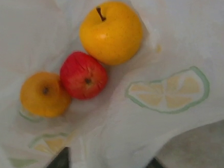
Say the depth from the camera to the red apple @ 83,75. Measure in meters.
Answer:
Maybe 0.253 m.
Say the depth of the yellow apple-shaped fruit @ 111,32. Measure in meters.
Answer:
Maybe 0.237 m.
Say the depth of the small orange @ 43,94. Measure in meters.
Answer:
Maybe 0.261 m.
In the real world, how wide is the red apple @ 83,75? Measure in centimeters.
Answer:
I'd say 6.2 cm.
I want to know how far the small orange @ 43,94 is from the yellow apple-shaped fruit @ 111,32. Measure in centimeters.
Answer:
The distance is about 11.6 cm.
